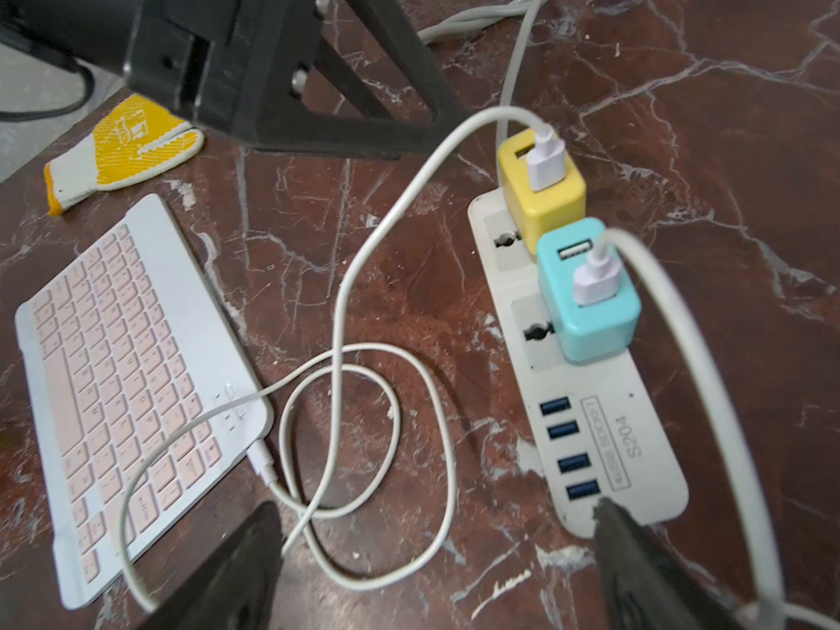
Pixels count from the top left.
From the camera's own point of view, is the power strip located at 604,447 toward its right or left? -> right
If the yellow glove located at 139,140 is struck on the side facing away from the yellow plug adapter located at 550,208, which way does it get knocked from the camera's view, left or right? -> right
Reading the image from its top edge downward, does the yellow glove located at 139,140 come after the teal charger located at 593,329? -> no
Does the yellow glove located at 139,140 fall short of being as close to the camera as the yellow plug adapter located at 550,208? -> yes
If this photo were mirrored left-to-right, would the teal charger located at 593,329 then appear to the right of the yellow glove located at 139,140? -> no
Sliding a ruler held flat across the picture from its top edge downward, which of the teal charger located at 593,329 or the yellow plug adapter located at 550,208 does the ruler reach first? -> the yellow plug adapter
